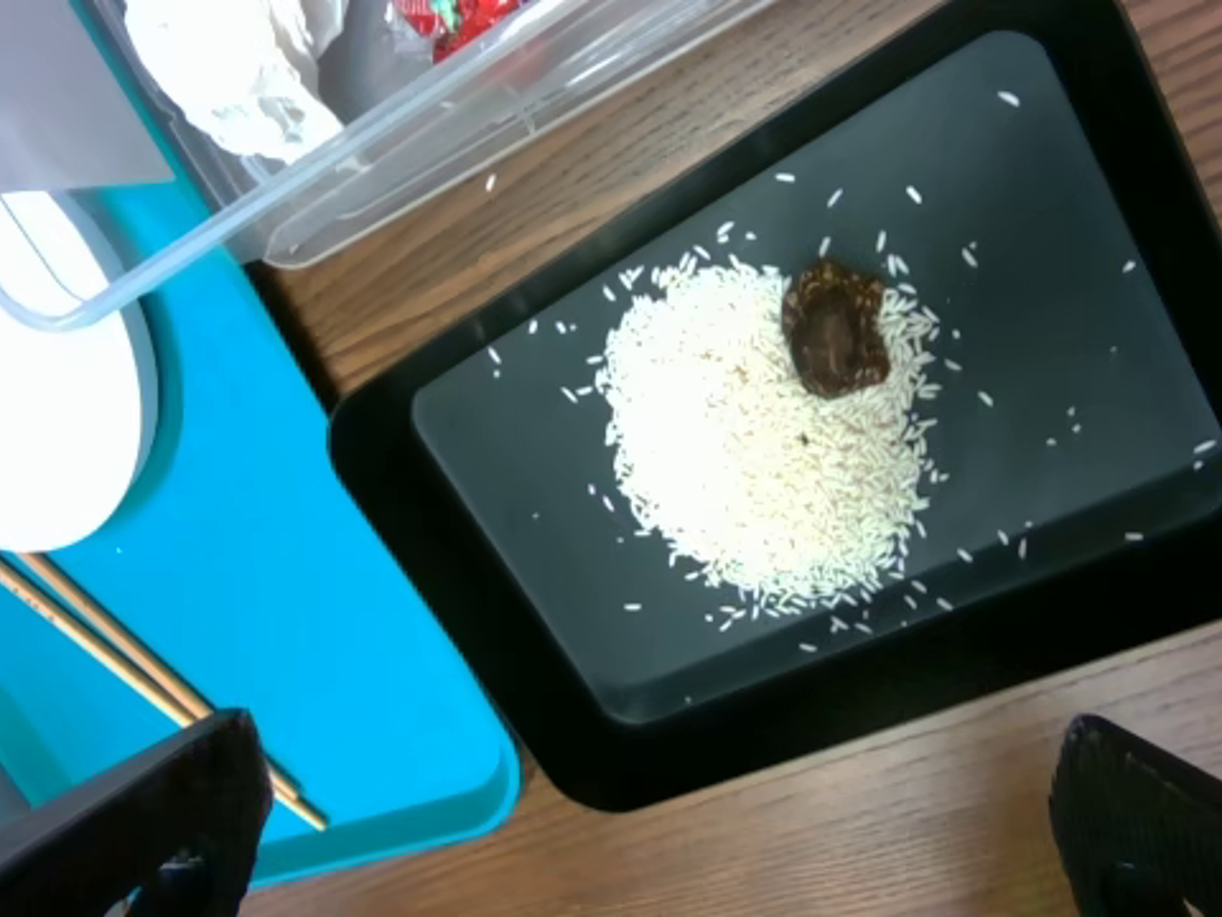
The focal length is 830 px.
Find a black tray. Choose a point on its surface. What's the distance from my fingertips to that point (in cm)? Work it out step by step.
Where the fingertips would meet: at (652, 759), depth ≈ 9.5 cm
Black tray: at (653, 704), depth ≈ 34.2 cm
Forward = object depth - fingertip depth = 34.2 - 9.5 = 24.7 cm
Right of the fingertips ≈ 0.0 cm
Down from the fingertips ≈ 6.8 cm
Total distance = sqrt(forward^2 + right^2 + down^2) = sqrt(24.7^2 + 0.0^2 + 6.8^2) = 25.6 cm
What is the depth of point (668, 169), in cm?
26.9
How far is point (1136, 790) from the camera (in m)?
0.079
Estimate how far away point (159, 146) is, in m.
0.282
